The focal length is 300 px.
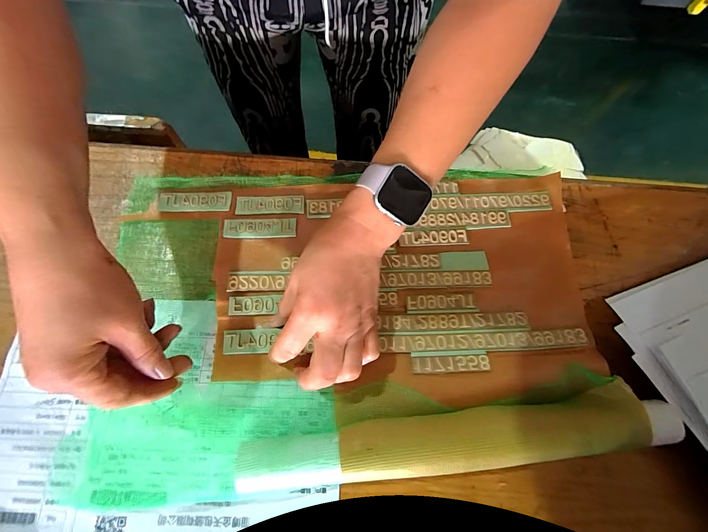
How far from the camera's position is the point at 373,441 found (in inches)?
8.95

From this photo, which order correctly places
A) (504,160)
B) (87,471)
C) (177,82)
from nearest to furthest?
(87,471), (504,160), (177,82)

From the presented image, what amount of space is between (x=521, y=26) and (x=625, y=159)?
1522 millimetres

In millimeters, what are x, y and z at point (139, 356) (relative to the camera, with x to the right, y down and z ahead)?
(-145, 61, 204)

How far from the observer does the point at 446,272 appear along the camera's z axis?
0.966ft

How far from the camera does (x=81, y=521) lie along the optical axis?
23.0 cm

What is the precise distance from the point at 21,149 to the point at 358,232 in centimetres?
20.5

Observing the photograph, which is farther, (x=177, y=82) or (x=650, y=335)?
(x=177, y=82)

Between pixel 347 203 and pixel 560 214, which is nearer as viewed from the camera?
pixel 347 203

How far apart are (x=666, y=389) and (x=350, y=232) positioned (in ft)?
0.927

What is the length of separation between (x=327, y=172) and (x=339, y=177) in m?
0.015

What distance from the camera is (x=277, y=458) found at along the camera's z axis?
22.4 centimetres

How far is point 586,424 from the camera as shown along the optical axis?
22.9cm

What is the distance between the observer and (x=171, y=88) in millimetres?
1557

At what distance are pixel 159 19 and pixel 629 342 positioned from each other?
220.8 centimetres

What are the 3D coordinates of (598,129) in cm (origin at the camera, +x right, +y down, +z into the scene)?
(112.7, -62.9, 139.7)

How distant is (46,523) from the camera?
229 mm

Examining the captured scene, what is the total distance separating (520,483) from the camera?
0.812ft

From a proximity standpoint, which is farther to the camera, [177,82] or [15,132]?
[177,82]

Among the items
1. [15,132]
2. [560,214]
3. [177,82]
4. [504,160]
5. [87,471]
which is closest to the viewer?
[15,132]

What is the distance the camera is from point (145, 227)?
12.16 inches

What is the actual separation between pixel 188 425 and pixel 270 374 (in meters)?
0.079

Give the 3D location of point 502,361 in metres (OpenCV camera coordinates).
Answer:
(0.129, 0.083, 0.264)
